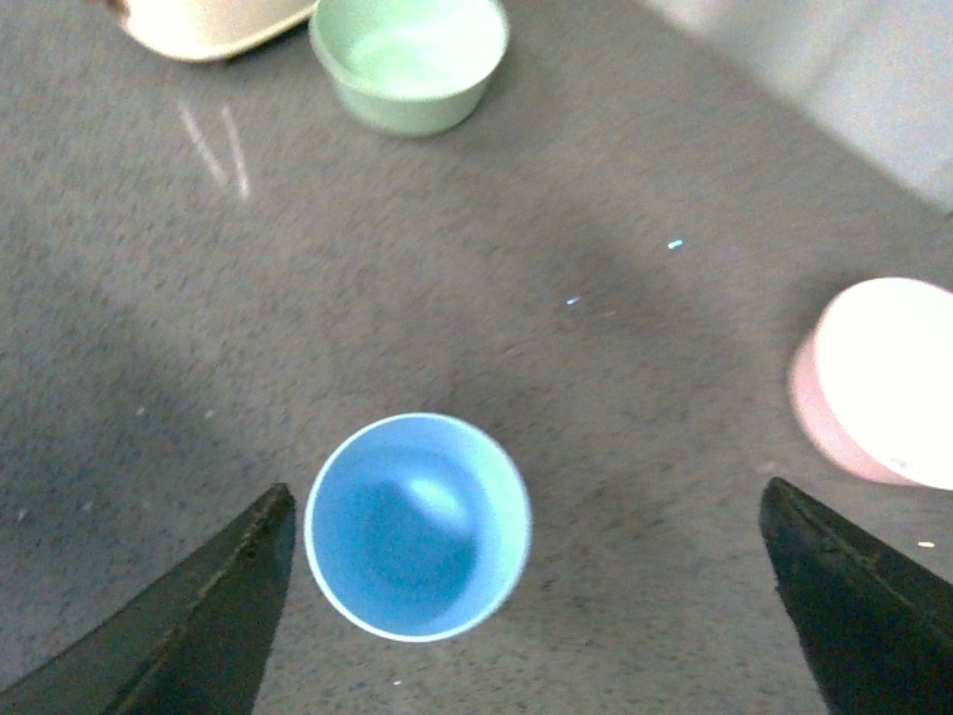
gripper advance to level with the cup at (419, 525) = 136 millimeters
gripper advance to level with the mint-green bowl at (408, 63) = 394 millimeters
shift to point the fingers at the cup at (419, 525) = left: 37 millimeters, then down: 143 millimeters
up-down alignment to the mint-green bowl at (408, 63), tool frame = up: 45 millimeters
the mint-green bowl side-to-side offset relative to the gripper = left: 58 millimeters
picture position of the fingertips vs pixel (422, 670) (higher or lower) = higher
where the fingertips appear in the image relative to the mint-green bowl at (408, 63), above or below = below
